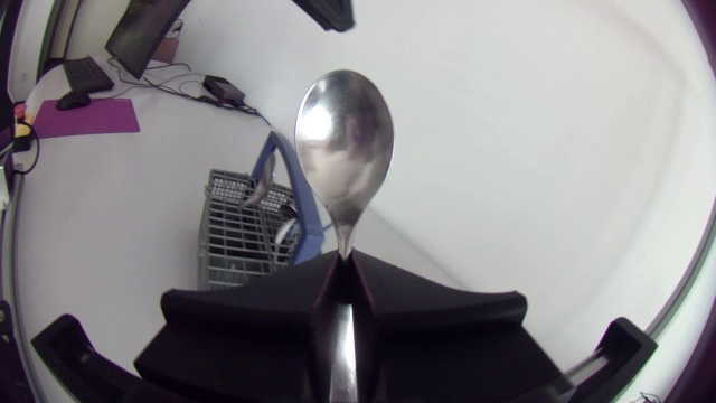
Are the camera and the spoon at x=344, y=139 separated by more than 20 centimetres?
nope
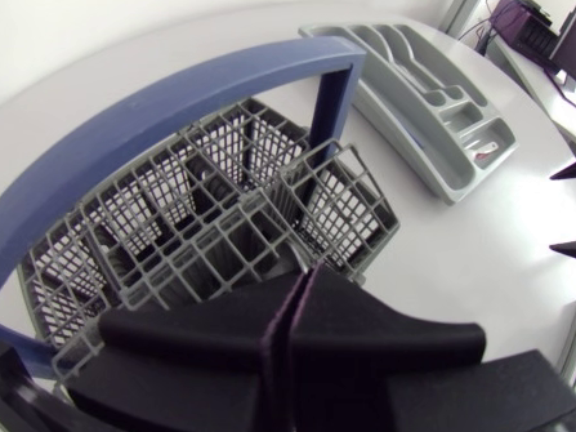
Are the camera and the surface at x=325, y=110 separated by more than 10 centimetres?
yep
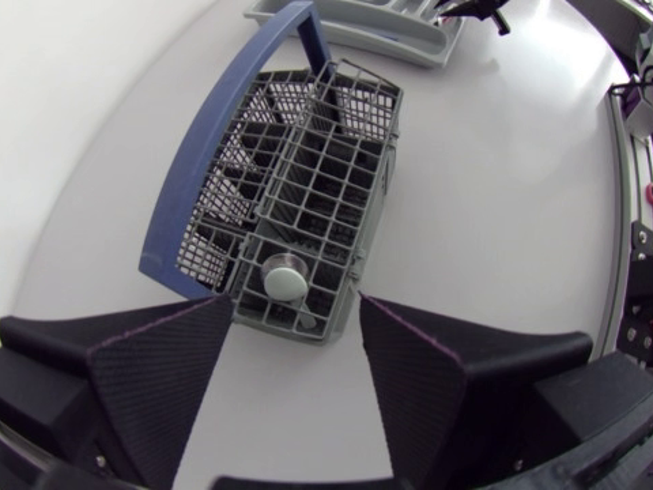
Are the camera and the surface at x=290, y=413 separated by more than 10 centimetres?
yep
